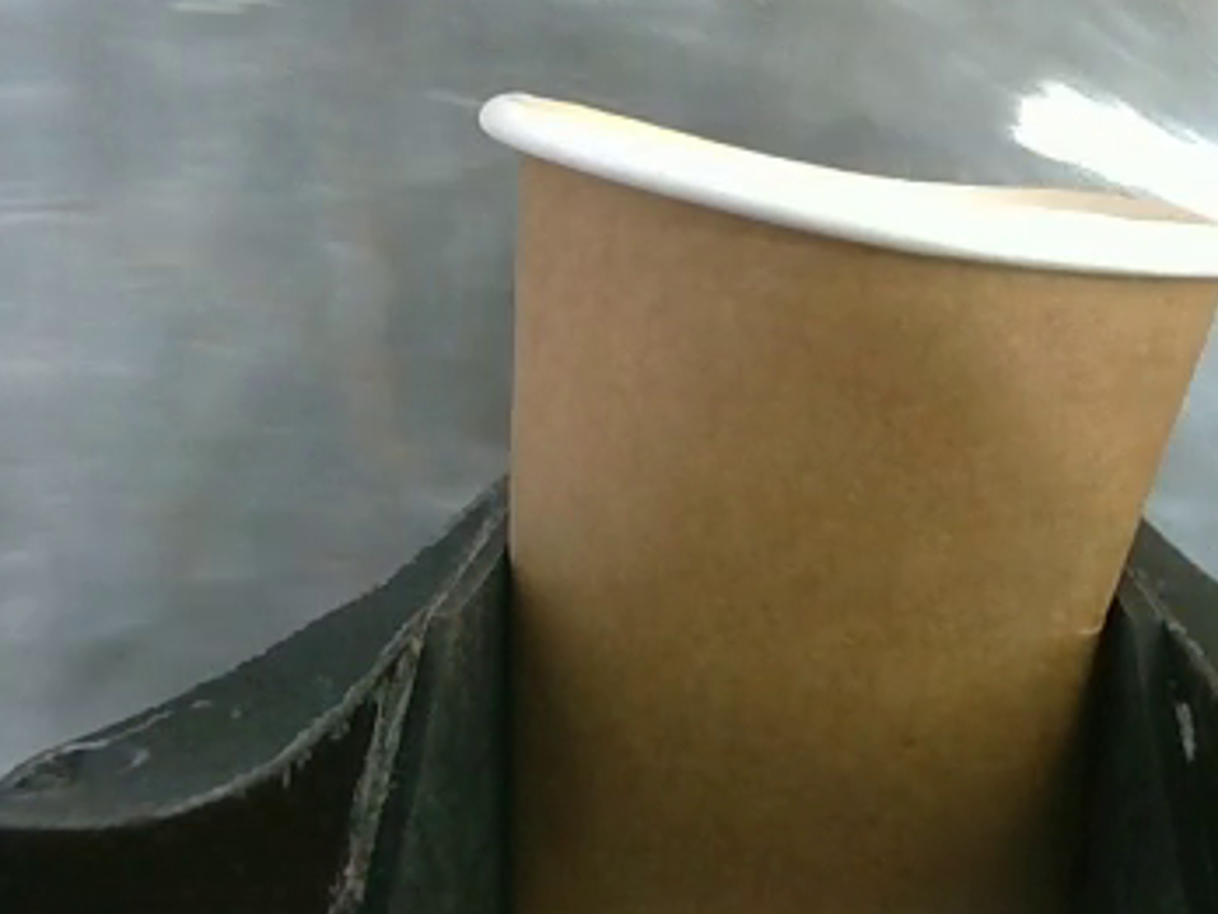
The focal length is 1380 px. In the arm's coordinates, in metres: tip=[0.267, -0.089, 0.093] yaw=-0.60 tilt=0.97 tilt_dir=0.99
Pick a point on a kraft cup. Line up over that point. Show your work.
Kraft cup: pixel (841, 421)
Going straight down, the gripper lands at: (802, 501)
Error right in the picture ≈ 0.005 m
Error up in the picture ≈ 0.007 m
Picture right, in the arm's axes = (cos(yaw), sin(yaw)) = (cos(-0.60), sin(-0.60)) = (0.825, -0.565)
Picture up, in the arm's axes = (-sin(yaw), cos(yaw)) = (0.565, 0.825)
Move = error right × picture right + error up × picture up = 0.005 × (0.825, -0.565) + 0.007 × (0.565, 0.825) = (0.008, 0.003) m
Goal = tip + move = (0.267, -0.089) + (0.008, 0.003) = (0.275, -0.086) m
Distance to move = √(0.008² + 0.003²) = 0.009 m
Lined up before the move (within 0.02 m)? 0.009 < 0.02, so yes
